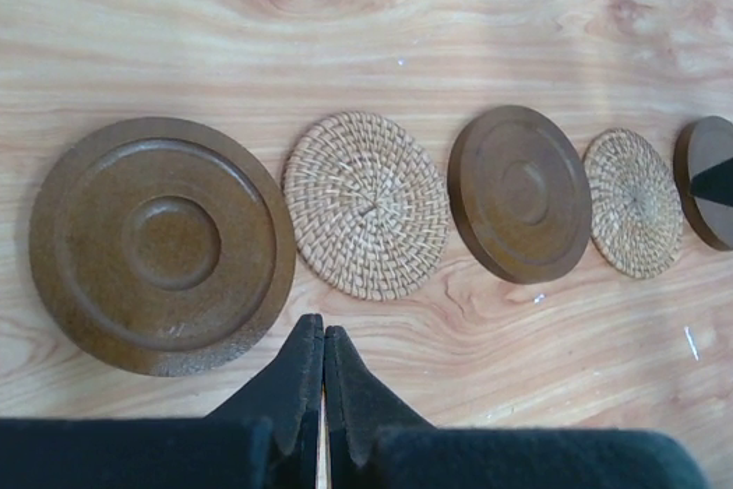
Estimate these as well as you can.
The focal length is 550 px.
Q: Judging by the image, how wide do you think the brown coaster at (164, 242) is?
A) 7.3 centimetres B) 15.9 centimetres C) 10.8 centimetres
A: C
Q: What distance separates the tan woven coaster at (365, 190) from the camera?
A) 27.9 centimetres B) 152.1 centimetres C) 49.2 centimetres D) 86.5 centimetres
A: A
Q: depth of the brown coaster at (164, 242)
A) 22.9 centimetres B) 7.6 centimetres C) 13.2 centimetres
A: A
